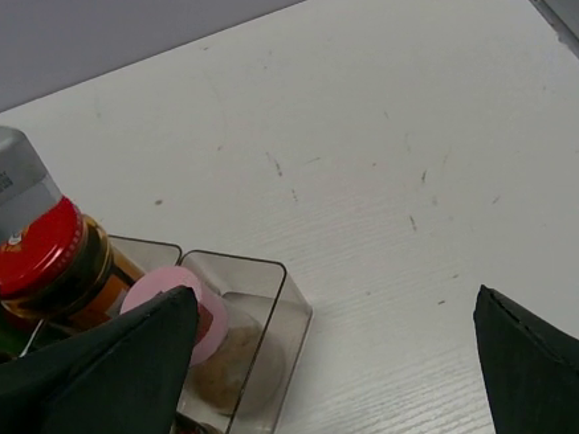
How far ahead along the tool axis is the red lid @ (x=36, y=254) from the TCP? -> 8.0 centimetres
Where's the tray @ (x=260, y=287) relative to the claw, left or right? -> Left
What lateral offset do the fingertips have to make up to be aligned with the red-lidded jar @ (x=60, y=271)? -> Left by 14.7 centimetres
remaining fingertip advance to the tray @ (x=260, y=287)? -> 12.3 centimetres
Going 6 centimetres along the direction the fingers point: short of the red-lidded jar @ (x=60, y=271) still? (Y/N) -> Y
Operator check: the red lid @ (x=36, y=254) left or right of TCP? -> Left
